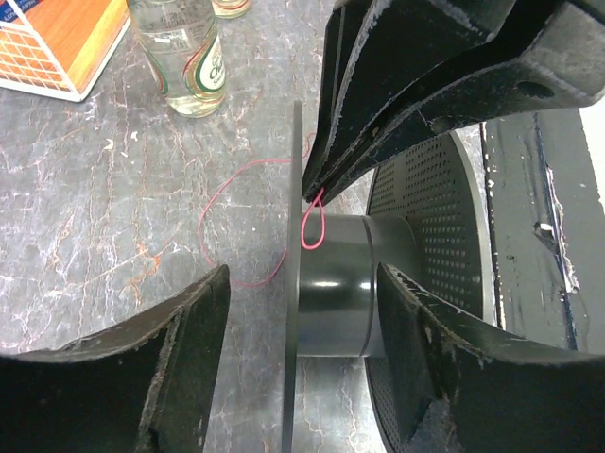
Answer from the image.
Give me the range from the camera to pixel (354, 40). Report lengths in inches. 5.1in
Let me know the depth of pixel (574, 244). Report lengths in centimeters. 34.5cm
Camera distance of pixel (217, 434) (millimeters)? 268mm
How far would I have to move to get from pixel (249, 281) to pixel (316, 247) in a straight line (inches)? 6.0in
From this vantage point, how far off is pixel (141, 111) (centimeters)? 37.3cm
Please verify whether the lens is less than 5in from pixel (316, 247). No
